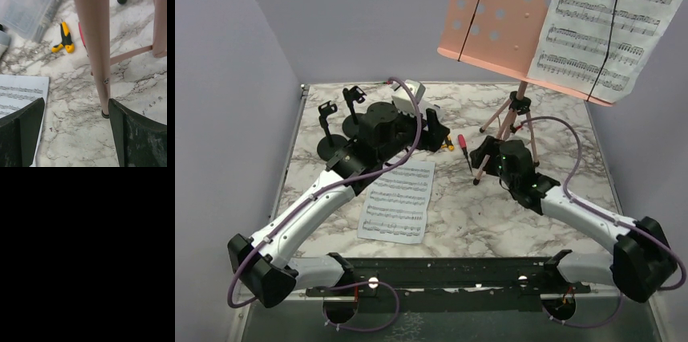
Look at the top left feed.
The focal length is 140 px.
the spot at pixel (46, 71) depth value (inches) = 12.9
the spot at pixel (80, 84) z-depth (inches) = 11.2
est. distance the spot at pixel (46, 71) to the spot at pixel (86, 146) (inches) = 7.5
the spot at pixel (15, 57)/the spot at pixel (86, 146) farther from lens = spot at pixel (15, 57)
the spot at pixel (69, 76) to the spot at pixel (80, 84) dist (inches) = 1.3
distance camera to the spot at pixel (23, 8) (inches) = 13.6
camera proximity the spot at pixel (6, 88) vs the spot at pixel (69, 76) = spot at pixel (69, 76)
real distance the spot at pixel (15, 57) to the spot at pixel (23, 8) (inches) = 5.1
